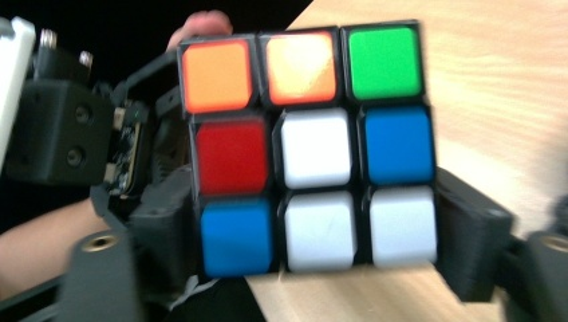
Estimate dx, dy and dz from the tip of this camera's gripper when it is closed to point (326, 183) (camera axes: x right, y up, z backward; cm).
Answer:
(0.2, 0.1, 4.2)

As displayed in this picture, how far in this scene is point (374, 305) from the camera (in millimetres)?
175

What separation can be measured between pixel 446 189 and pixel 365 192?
0.077ft

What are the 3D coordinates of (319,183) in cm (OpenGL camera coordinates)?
(0.9, -0.5, -7.1)

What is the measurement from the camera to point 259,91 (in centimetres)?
8.1

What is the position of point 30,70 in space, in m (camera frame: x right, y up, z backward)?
(-0.102, 0.036, -0.117)

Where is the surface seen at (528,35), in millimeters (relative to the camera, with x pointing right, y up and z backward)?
(179, 91, -211)

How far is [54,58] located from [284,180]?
0.118 m

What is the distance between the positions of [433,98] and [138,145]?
21.4cm

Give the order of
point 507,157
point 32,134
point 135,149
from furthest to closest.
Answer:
point 507,157
point 135,149
point 32,134

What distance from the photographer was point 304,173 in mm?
70

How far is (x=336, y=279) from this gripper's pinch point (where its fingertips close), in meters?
0.116

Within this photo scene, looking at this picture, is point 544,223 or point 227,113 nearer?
point 227,113

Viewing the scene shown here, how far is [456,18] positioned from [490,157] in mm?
154

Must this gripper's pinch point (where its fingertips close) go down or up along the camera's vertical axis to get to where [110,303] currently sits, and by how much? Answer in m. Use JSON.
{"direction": "down", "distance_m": 0.018}

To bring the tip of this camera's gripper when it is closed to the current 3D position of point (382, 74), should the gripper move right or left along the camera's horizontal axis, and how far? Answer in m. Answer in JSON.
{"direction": "right", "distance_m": 0.019}

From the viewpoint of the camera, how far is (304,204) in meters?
0.070

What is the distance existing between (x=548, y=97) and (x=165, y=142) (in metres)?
0.230

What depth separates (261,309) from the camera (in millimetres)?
218

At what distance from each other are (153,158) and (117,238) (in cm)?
8.9

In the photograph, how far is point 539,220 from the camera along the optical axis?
151 millimetres

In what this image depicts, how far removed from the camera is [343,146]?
0.230 ft

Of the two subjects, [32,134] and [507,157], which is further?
[507,157]

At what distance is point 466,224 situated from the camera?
0.220ft

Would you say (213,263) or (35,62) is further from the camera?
(35,62)

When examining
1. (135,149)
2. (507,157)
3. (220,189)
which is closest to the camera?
(220,189)

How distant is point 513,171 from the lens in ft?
0.557
